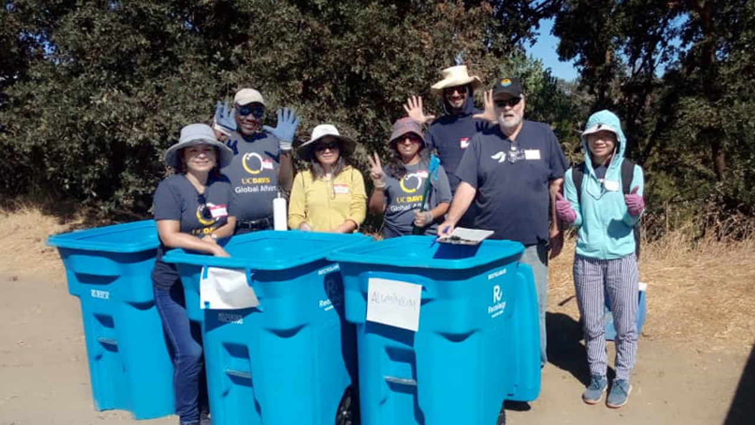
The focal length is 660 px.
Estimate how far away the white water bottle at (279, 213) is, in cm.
435.5
